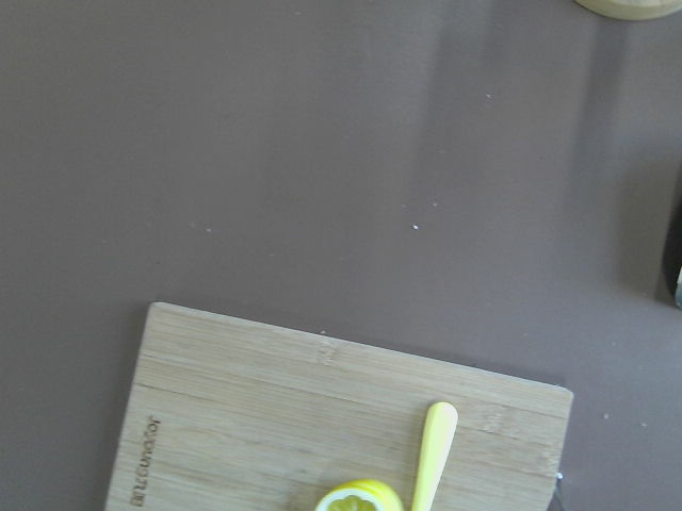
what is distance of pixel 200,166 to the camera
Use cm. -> approx. 40.2cm
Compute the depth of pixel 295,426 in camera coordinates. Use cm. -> approx. 37.1cm
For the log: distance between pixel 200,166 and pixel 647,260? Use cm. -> approx. 36.0cm
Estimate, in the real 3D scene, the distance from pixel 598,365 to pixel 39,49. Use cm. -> approx. 52.1cm
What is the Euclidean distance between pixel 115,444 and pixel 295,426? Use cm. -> approx. 15.0cm
